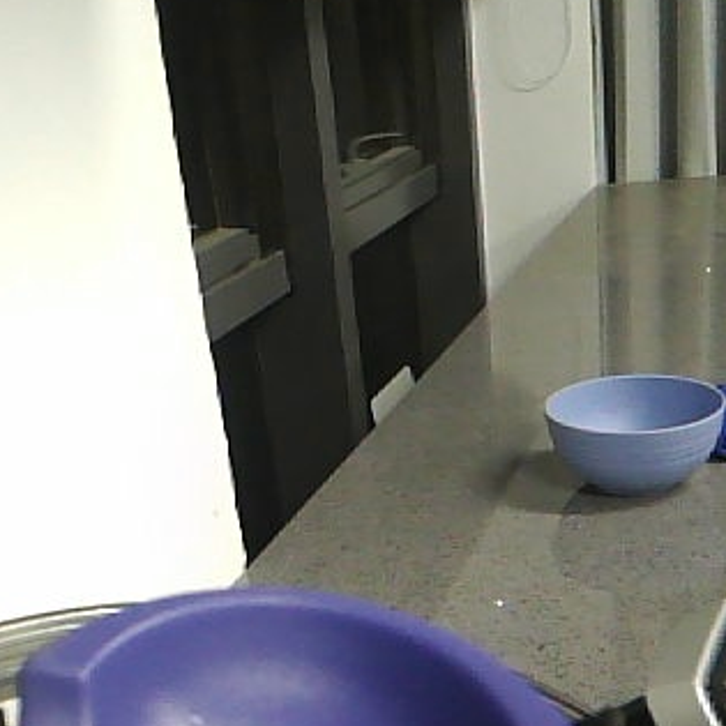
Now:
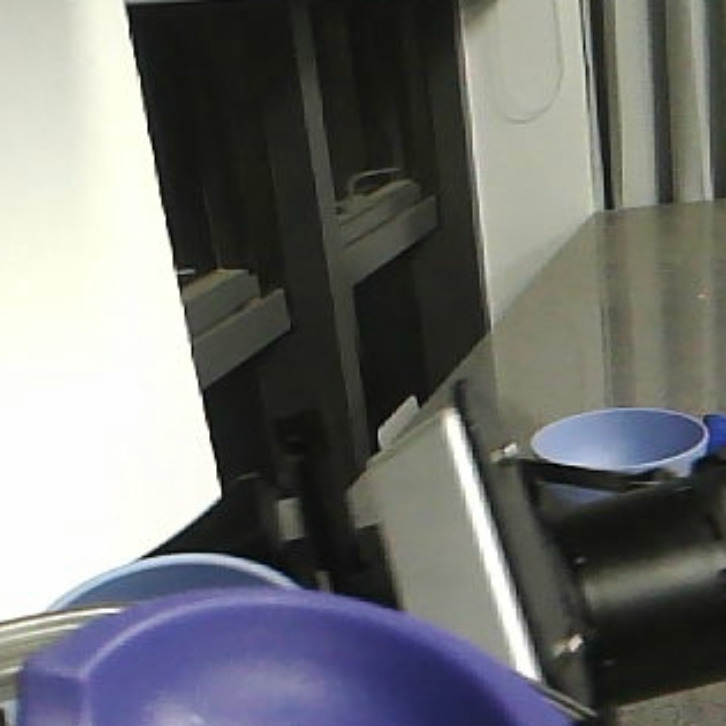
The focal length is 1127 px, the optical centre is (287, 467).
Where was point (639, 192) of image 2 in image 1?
[643, 166]
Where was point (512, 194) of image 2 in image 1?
[514, 165]
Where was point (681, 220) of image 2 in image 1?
[684, 195]
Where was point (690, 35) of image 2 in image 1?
[699, 8]
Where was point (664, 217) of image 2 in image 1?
[668, 192]
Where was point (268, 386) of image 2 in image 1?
[265, 349]
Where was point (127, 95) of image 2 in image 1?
[145, 26]
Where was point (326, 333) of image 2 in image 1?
[325, 297]
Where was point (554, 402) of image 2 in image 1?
[550, 376]
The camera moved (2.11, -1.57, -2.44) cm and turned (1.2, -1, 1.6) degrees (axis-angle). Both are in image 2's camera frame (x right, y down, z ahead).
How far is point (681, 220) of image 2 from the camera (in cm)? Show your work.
Same point in image 1: (684, 195)
Lens distortion: small
Without the rotation = (684, 195) rotated by (-1.2, 1, -1.6) degrees = (697, 207)
Disparity in x = 697 - 681 = 16 px
Pixels from centre = 697 - 287 = 410 px
Depth = (focal length * move right - pixels from centre * move ahead) / disparity = (1127 * 2.11 - 410 * (-2.44)) / 16 = (2377.97 - (-1000.4)) / 16 = 3378.37 / 16 = 211.1 cm
